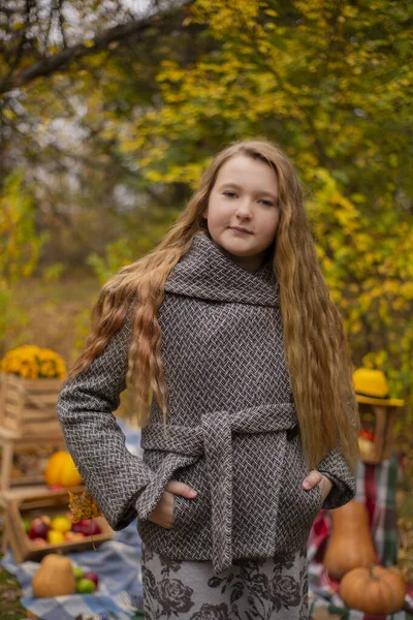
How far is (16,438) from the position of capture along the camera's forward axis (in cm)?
372

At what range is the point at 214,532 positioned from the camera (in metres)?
1.73

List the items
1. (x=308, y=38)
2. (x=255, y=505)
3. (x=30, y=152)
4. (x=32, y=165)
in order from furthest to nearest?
(x=32, y=165) > (x=30, y=152) > (x=308, y=38) > (x=255, y=505)

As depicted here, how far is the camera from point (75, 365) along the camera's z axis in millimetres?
1871

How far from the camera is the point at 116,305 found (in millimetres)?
1904

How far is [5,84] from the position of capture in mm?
3338

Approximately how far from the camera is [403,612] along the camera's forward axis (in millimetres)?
3102

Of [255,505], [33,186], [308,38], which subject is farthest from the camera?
[33,186]

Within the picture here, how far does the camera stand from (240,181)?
1.91 m

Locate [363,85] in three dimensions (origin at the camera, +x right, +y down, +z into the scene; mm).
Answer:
(729, -1040, 3037)

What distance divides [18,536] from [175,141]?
11.1 ft

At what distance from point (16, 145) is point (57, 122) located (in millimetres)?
758

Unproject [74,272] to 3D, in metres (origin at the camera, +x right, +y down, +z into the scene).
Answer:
(-3.22, -0.92, 16.05)

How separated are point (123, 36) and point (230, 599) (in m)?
3.00

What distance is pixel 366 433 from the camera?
3.49 meters

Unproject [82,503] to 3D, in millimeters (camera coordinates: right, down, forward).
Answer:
(-384, 598, 2027)

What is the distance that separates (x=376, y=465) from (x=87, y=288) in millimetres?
11160

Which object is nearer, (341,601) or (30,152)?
(341,601)

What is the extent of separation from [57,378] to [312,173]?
1.92 metres

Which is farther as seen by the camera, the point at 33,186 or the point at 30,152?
the point at 33,186

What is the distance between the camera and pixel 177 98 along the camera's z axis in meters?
3.81

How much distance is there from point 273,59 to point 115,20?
944 mm

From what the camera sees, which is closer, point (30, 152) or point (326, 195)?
point (326, 195)
